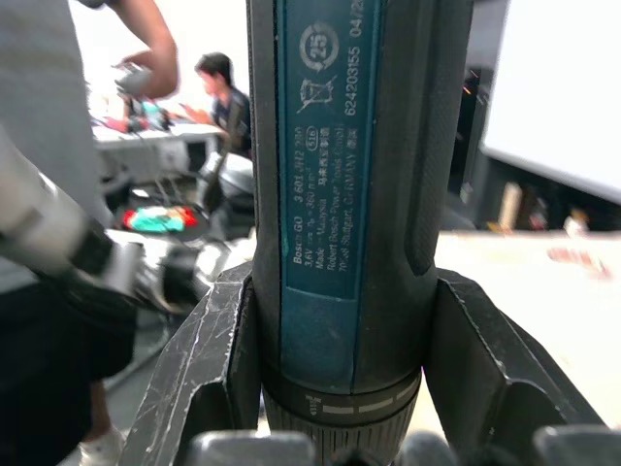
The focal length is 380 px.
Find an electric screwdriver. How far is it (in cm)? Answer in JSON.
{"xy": [356, 84], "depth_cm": 5.7}
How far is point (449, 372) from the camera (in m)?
0.074
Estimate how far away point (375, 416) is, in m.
0.078
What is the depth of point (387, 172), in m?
0.061
